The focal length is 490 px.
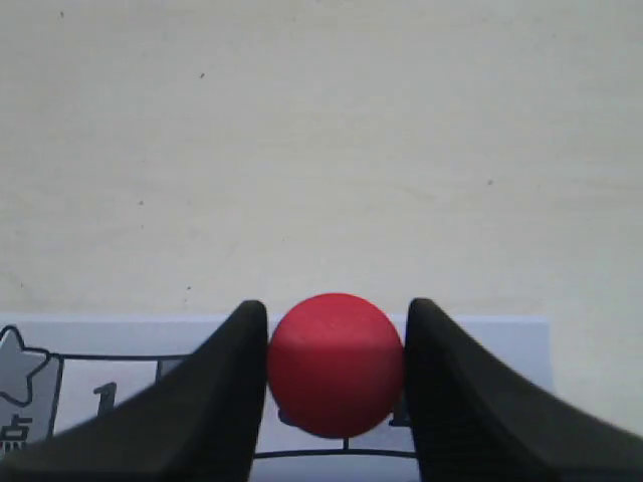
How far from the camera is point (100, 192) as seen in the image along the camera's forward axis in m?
0.271

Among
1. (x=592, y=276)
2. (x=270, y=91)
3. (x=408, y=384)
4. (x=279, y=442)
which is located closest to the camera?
(x=408, y=384)

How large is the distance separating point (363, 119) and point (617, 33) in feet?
0.560

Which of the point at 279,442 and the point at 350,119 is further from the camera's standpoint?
the point at 350,119

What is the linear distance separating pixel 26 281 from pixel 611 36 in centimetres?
36.4

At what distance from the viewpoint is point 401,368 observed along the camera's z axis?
4.65 inches

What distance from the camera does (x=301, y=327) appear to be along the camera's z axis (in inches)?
4.67

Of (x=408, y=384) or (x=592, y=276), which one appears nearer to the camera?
(x=408, y=384)

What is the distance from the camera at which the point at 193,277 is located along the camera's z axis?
25.7 centimetres

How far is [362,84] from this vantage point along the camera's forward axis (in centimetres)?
29.6

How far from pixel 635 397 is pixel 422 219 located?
132 millimetres

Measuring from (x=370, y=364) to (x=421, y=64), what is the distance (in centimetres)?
23.0

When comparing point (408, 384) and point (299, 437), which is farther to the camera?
point (299, 437)

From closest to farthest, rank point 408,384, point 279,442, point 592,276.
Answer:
point 408,384 → point 279,442 → point 592,276

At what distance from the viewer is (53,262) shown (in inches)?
10.18

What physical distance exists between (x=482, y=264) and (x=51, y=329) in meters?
0.221

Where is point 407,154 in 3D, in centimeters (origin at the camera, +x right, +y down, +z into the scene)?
(4.9, -3.8, 28.1)

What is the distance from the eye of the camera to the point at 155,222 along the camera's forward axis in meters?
0.266

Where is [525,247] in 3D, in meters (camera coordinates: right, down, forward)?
(0.109, 0.014, 0.265)

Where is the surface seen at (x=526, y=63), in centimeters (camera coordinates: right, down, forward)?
(12.5, -9.5, 30.2)

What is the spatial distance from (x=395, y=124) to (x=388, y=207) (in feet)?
0.170

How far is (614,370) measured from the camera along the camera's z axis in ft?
0.804

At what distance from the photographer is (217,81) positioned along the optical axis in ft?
0.967
